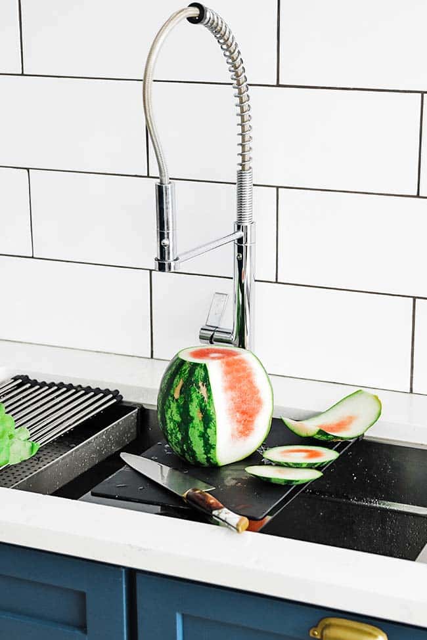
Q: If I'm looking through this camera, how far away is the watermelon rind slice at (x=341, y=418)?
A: 2.26 meters
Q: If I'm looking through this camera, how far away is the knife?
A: 2.03 meters
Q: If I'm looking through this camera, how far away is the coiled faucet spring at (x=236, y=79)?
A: 2.22 meters
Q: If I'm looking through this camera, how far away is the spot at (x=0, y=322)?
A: 2.69 meters
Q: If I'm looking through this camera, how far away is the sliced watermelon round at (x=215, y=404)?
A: 2.08 meters
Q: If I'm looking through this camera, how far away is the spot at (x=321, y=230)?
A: 2.38 meters
